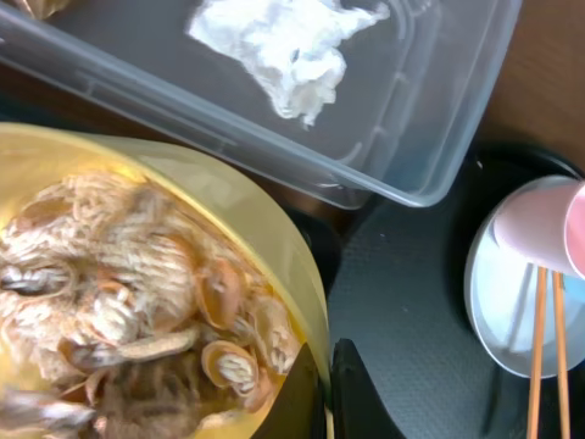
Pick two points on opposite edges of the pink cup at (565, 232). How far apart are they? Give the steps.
Actual size ~ 7.1 cm
Opposite edges: (554, 270), (582, 181)
Size in the image = sqrt((582 - 554)**2 + (270 - 181)**2) = 93 px
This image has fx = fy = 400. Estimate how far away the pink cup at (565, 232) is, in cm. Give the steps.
Distance from the camera = focal length * actual size / size in the image = 400 * 7.1 / 93 = 30.5 cm
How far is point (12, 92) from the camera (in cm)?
23.5
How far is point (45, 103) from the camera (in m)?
0.241
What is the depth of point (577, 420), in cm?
41.1
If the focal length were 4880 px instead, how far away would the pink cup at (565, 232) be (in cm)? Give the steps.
Distance from the camera = focal length * actual size / size in the image = 4880 * 7.1 / 93 = 372.6 cm
